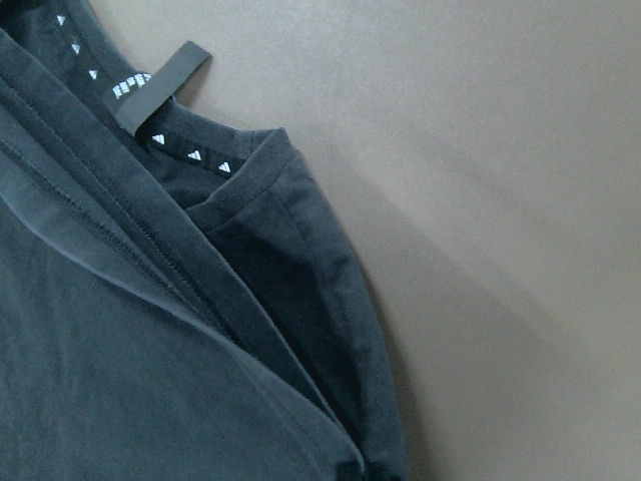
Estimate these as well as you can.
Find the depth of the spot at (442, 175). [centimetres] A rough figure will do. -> Its depth is about 20 cm.
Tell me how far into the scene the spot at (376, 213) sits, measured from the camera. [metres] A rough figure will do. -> Approximately 0.21 m.
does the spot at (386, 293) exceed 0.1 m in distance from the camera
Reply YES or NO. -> YES.
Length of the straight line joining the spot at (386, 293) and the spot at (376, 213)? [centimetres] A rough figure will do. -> About 4 cm apart.
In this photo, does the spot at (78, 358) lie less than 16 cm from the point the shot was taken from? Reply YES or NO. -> NO.
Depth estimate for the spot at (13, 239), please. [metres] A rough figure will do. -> Somewhere near 0.24 m.
